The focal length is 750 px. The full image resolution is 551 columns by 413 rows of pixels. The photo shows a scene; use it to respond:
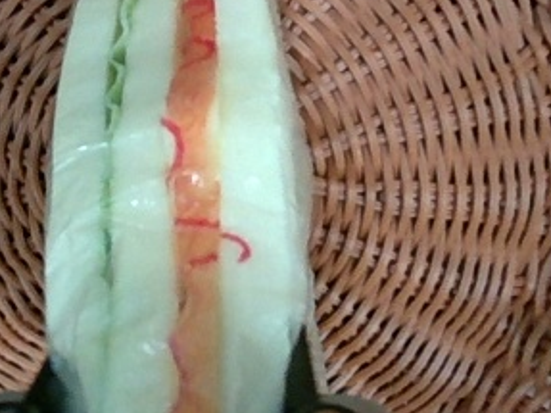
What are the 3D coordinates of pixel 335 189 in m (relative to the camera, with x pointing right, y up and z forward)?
(0.016, 0.005, 0.211)

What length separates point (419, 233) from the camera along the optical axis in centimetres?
21.3

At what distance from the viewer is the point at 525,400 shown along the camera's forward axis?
21.8 cm

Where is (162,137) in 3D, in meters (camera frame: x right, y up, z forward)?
(-0.023, 0.014, 0.149)

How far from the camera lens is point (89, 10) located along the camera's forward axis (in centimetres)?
17.4

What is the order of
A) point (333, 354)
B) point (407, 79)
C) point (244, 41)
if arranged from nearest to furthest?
point (244, 41) < point (407, 79) < point (333, 354)

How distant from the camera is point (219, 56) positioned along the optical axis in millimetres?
156

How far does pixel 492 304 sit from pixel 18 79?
0.493ft

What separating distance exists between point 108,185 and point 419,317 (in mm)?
110

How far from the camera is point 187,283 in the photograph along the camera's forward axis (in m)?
0.139

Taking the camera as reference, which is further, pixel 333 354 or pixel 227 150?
pixel 333 354

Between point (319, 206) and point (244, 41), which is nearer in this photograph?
point (244, 41)

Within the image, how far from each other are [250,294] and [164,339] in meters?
0.018

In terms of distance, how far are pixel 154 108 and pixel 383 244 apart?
0.090 m

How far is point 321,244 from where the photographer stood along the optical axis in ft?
0.712

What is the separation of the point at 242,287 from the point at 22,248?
0.105m

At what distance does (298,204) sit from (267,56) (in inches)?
1.27

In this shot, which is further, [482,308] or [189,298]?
[482,308]

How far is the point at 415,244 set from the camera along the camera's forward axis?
0.707 ft

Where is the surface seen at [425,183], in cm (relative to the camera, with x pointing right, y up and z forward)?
(4.1, 0.7, 20.9)

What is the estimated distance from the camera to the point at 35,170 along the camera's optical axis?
0.698 feet

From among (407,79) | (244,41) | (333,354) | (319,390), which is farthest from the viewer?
(333,354)

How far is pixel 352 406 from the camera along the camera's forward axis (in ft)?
0.423
